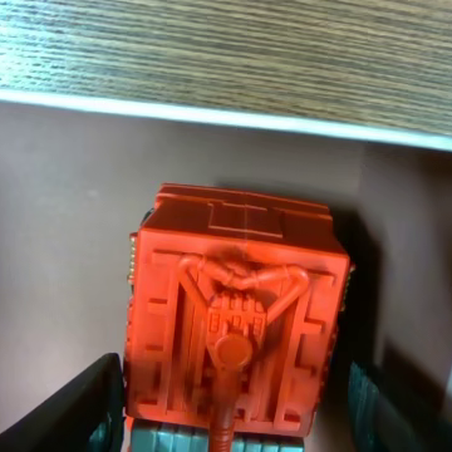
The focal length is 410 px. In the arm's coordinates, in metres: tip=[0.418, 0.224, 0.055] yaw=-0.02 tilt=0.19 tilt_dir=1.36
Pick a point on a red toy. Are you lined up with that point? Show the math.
Red toy: pixel (235, 301)
Going straight down, the gripper lands at: (242, 374)
Offset right in the image ≈ -0.001 m
Offset up in the image ≈ 0.022 m
Image right, in the arm's axes = (cos(yaw), sin(yaw)) = (cos(-0.02), sin(-0.02)) = (1.000, -0.020)
Image up, in the arm's axes = (-sin(yaw), cos(yaw)) = (0.020, 1.000)
Move = offset right * image right + offset up * image up = -0.001 * (1.000, -0.020) + 0.022 * (0.020, 1.000) = (-0.001, 0.022) m
Goal = tip + move = (0.418, 0.224) + (-0.001, 0.022) = (0.417, 0.246) m
Distance to move = sqrt((-0.001)^2 + 0.022^2) = 0.022 m
Lined up (within 0.02 m)? 0.022 >= 0.02, so no
